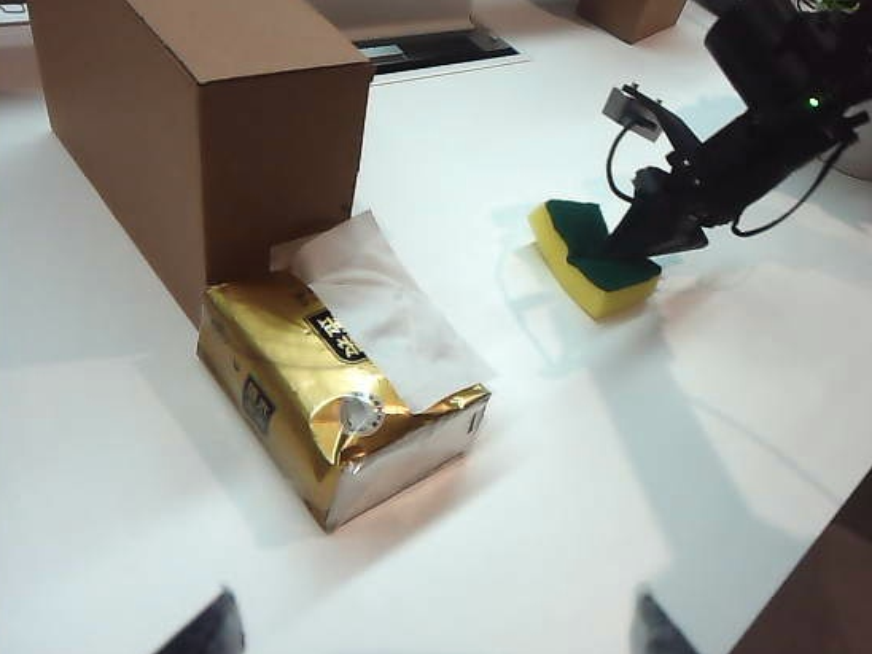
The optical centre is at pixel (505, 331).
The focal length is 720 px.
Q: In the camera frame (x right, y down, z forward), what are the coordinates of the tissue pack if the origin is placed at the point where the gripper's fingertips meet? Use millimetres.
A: -68, 14, 251
